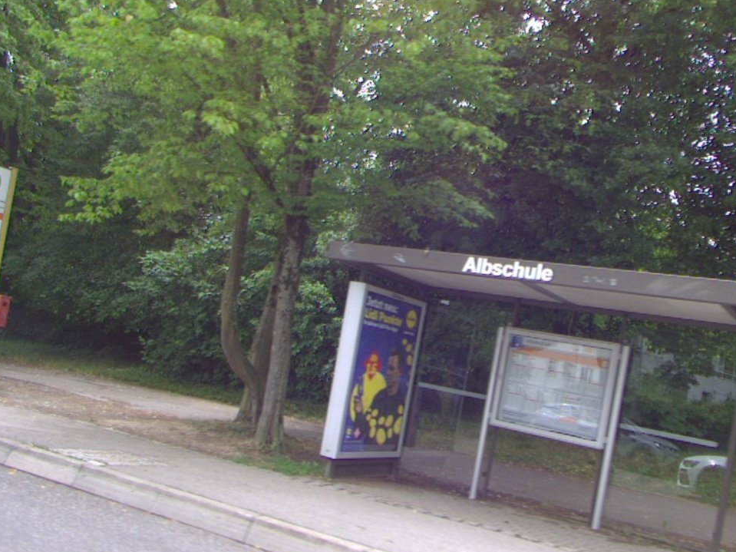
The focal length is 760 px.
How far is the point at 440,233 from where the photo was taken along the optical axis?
49.6 ft

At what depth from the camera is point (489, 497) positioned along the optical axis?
28.7ft

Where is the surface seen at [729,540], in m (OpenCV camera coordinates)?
(3.97, 2.79, 7.77)

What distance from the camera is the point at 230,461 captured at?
8633mm

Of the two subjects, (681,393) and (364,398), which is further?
(681,393)

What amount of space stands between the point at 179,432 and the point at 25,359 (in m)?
12.7

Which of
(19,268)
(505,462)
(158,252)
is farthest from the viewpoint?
(19,268)

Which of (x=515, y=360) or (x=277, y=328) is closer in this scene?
(x=515, y=360)

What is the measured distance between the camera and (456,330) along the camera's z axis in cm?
1455

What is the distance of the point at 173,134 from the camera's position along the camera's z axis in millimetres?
9584

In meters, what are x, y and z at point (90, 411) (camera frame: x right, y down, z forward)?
(-4.10, 1.97, 11.61)

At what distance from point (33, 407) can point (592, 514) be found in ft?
25.9

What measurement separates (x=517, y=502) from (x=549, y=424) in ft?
4.05

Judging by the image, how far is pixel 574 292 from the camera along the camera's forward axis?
7.38 m

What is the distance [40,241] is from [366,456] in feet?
62.4

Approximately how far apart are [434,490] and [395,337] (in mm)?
1821

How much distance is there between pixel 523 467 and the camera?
40.4 feet

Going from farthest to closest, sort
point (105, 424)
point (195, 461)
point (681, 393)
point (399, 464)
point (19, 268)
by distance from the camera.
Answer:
point (19, 268) > point (681, 393) > point (105, 424) > point (399, 464) > point (195, 461)

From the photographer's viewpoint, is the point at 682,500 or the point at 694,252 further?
the point at 694,252

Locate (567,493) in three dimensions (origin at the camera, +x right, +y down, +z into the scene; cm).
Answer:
(270, 282, 983)

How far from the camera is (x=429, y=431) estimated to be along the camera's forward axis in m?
14.7

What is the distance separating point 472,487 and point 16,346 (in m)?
19.1

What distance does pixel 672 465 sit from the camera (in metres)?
12.6
